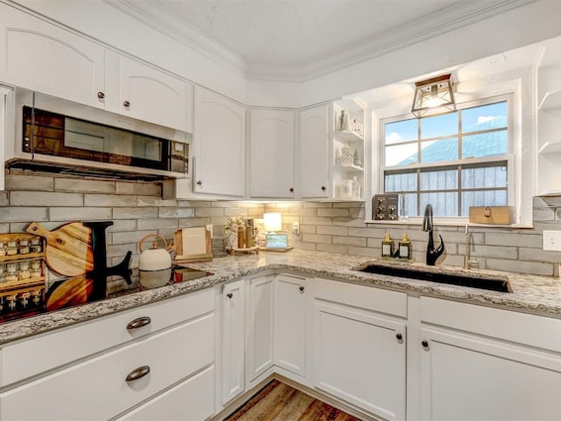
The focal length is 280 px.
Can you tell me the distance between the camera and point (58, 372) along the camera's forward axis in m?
1.05

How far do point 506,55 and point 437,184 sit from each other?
0.91m

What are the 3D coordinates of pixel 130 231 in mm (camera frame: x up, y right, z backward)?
(-142, -1025, -1873)

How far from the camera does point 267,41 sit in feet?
6.58

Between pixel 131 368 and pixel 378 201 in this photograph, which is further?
pixel 378 201

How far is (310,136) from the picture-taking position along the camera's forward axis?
2.34m

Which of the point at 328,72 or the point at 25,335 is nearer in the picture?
the point at 25,335

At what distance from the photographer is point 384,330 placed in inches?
64.1

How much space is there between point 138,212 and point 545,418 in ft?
7.96

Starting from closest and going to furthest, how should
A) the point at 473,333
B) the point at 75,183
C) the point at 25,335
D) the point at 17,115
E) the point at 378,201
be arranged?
the point at 25,335 < the point at 17,115 < the point at 473,333 < the point at 75,183 < the point at 378,201

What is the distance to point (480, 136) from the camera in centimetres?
204

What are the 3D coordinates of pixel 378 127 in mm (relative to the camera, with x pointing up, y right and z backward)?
(741, 874, -2475)

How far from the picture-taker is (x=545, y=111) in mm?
1723

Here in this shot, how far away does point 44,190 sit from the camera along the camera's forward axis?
1.50m

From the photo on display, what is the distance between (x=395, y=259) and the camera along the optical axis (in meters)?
2.15

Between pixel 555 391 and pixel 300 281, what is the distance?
4.36 ft

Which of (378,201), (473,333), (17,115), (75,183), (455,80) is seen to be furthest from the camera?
(378,201)

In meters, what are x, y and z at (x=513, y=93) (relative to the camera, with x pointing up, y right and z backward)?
(0.79, 1.58, -1.89)

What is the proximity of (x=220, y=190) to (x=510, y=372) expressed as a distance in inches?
76.9

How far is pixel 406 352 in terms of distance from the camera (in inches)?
61.4

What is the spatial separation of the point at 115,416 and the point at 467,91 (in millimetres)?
2851

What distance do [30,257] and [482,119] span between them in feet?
9.76

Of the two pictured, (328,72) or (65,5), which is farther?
(328,72)
